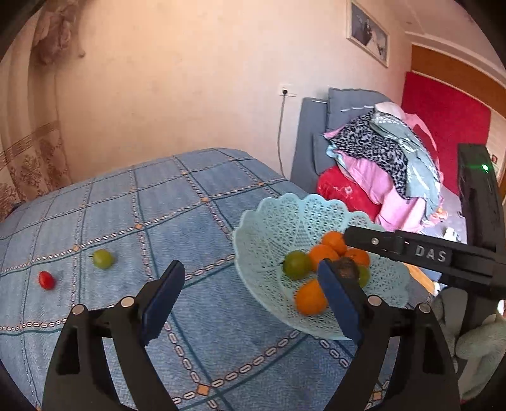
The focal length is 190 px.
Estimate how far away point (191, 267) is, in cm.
23.2
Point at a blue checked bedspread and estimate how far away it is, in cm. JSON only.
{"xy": [222, 353], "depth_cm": 15.1}
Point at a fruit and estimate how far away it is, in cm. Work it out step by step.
Pixel: (297, 264)
Edges: (286, 275), (307, 254)
Apparent size = √((307 - 286)² + (275 - 254)²) = 30 px
True size ≈ 3.3 cm
Distance from the camera = focal length · true size / apparent size = 190 · 3.3 / 30 = 20.9 cm
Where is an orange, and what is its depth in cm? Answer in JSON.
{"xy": [310, 297], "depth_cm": 16.8}
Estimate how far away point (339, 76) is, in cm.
136.5
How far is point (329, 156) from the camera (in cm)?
137.6
